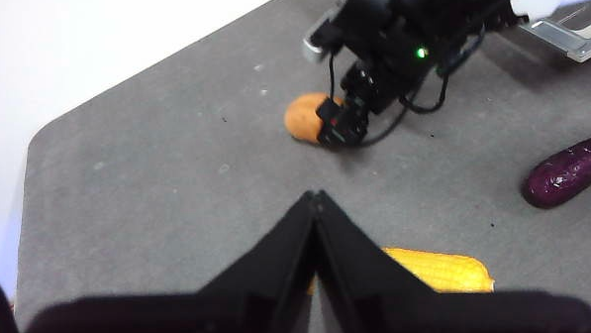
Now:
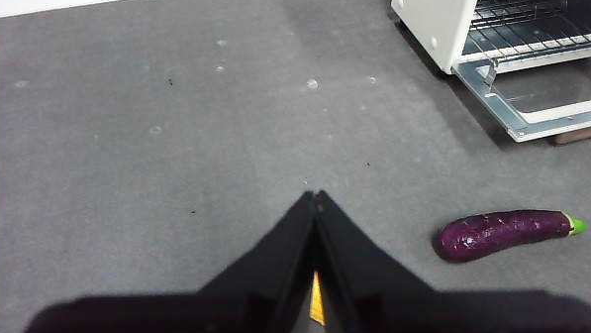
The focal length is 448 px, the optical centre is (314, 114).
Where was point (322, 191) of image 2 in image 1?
[394, 177]
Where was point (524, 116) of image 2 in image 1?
[580, 33]
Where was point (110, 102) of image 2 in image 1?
[177, 156]
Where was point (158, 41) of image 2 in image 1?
[202, 86]
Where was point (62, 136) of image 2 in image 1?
[147, 200]
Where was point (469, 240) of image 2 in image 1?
[559, 180]
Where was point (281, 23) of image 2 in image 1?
[307, 29]
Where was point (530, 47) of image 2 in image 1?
out of view
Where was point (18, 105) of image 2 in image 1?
[102, 185]
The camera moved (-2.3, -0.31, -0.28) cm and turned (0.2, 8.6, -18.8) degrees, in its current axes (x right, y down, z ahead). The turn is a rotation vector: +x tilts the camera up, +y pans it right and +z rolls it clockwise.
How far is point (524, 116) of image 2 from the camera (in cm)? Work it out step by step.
In image 1: (580, 33)
Lens distortion: small
With the camera's turn undone = (580, 33) rotated by (-0.2, -8.6, 18.8) degrees = (507, 113)
Parallax in x = 507 - 524 = -17 px
Pixels from centre = 507 - 314 = 193 px
Depth = (focal length × move right - pixels from centre × move ahead) / parallax = (448 × (-2.3) - 193 × (-0.28)) / (-17) = (-1030.4 - (-54.04)) / (-17) = -976.36 / (-17) = 57.4 cm
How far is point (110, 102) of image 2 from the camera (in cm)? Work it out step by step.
In image 1: (177, 156)
Lens distortion: small
With the camera's turn undone = (177, 156) rotated by (-0.2, -8.6, 18.8) degrees = (93, 100)
Parallax in x = 93 - 110 = -17 px
Pixels from centre = 93 - 314 = -221 px
Depth = (focal length × move right - pixels from centre × move ahead) / parallax = (448 × (-2.3) - (-221) × (-0.28)) / (-17) = (-1030.4 - 61.88) / (-17) = -1092.28 / (-17) = 64.3 cm
